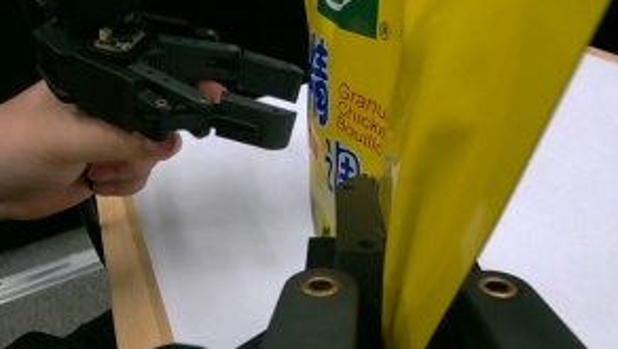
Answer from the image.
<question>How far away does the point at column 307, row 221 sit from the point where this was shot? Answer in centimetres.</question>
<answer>33.6 cm</answer>
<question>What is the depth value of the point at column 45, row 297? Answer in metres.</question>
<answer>1.131 m</answer>
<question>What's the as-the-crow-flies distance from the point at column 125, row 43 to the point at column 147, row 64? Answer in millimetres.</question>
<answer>14 mm</answer>
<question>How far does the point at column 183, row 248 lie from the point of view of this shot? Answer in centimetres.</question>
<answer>33.0 cm</answer>
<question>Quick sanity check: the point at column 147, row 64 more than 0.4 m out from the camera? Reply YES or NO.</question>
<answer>NO</answer>
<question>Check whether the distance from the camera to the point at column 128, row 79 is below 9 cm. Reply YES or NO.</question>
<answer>NO</answer>
